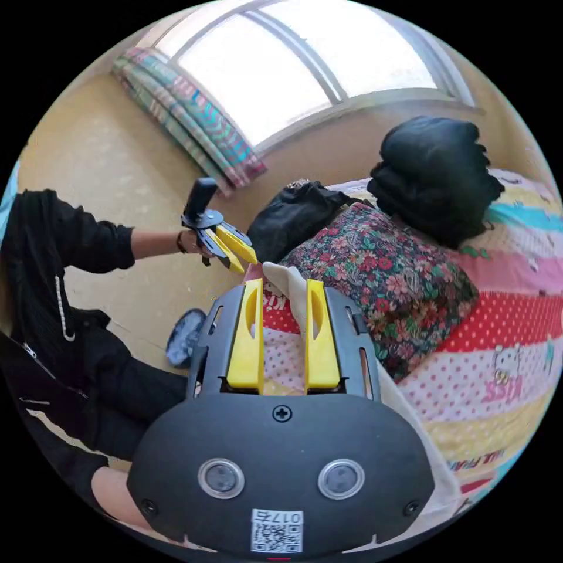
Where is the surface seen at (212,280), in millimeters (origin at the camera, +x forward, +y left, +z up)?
(1426, 629, 69)

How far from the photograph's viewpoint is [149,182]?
0.87 meters

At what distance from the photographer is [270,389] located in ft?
1.14

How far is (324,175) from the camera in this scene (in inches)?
41.86

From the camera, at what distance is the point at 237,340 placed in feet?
0.24

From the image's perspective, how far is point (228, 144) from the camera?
951 millimetres

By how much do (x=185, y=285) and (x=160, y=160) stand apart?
3.685ft

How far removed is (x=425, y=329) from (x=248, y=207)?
66.50 inches

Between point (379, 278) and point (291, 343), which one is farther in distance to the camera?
point (291, 343)

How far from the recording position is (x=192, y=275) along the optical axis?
1283mm

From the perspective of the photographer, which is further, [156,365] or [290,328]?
[156,365]

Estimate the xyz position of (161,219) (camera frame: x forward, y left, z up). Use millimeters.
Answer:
(982, 903, 516)

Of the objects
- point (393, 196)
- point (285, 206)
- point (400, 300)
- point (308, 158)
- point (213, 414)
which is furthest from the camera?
point (308, 158)

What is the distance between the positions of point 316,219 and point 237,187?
1.13 m

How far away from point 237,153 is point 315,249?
1.24 m

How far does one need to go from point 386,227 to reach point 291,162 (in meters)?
1.09

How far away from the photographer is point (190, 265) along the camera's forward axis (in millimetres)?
1273

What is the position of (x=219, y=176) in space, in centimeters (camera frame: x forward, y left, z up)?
(110.7, 50.9, 91.0)

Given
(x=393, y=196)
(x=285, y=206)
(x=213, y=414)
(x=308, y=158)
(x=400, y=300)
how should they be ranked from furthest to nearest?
(x=308, y=158)
(x=285, y=206)
(x=393, y=196)
(x=400, y=300)
(x=213, y=414)

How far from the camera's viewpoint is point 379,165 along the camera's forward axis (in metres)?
0.40

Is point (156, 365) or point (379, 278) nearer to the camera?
point (379, 278)

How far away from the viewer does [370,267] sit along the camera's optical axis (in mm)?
304

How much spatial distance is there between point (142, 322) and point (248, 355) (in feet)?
4.57
